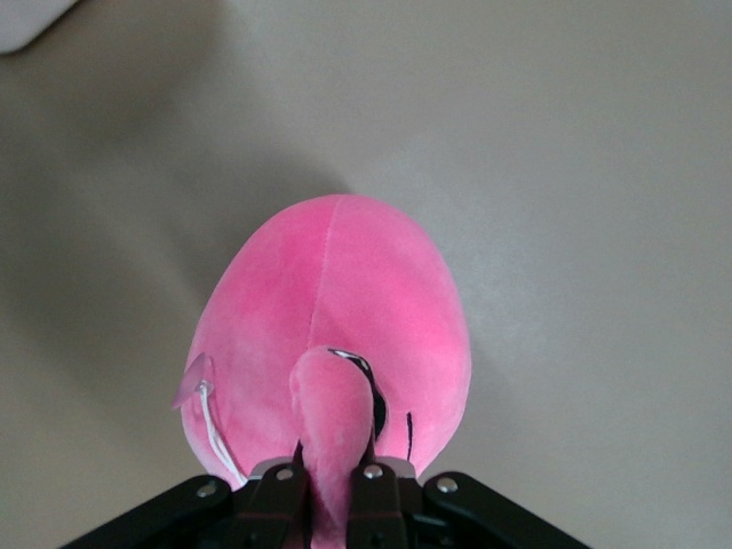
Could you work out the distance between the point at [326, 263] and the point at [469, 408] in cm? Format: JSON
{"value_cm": 29}
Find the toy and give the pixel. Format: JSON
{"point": [343, 297]}
